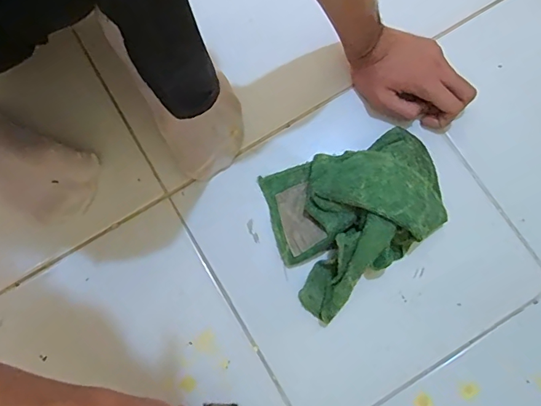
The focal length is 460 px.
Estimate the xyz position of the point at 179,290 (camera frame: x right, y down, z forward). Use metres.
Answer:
(-0.096, 0.093, 0.485)

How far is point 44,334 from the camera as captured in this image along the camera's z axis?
476mm

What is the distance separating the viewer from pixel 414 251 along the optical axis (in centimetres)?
48.5

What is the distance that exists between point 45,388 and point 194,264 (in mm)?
188

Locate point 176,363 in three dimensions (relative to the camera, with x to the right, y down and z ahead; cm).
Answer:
(-9.6, 16.3, 46.4)

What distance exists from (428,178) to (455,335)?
6.34 inches

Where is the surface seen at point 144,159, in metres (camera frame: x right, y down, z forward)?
(-0.143, -0.049, 0.517)

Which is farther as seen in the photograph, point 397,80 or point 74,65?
point 74,65

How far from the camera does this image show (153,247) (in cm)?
49.5

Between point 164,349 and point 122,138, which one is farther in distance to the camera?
point 122,138

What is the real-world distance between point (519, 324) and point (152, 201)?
1.329 feet

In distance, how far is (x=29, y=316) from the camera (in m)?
0.480

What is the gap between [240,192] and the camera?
0.505 metres

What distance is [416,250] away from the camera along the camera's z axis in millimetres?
486

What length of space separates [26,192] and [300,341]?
32.5 centimetres

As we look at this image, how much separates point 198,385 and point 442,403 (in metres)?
0.243

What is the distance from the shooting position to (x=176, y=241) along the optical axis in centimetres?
49.6

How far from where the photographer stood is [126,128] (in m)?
0.528

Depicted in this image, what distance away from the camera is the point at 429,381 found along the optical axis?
0.456 metres

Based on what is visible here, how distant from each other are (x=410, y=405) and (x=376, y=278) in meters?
0.128
